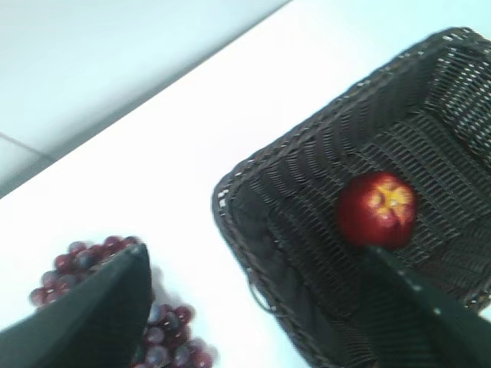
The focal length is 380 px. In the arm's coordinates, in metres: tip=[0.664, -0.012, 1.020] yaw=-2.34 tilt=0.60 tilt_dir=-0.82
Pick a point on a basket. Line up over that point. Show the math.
Basket: at (413, 120)
Going straight down, the gripper lands at: (240, 269)
Gap right in the image ~ 0.171 m
Gap up in the image ~ 0.148 m
Image right, in the arm's axes = (cos(yaw), sin(yaw)) = (cos(-2.34), sin(-2.34)) = (-0.696, -0.718)
Image up, in the arm's axes = (-sin(yaw), cos(yaw)) = (0.718, -0.696)
Move = gap right * image right + gap up * image up = 0.171 * (-0.696, -0.718) + 0.148 * (0.718, -0.696) = (-0.013, -0.226) m
New position = tip + move = (0.664, -0.012) + (-0.013, -0.226) = (0.651, -0.238) m
Distance to move = sqrt((-0.013)**2 + (-0.226)**2) = 0.226 m
Lined up already (within 0.02 m)? 0.226 >= 0.02, so no
